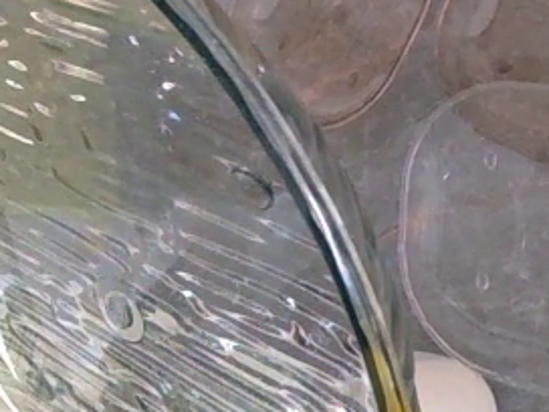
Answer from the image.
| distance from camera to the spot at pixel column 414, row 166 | 435mm |
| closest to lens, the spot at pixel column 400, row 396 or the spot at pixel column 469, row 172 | the spot at pixel column 400, row 396 |
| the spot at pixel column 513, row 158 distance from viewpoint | 395mm |
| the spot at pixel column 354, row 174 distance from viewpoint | 461mm |
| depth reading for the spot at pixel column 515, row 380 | 380mm |
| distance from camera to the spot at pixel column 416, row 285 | 425mm |
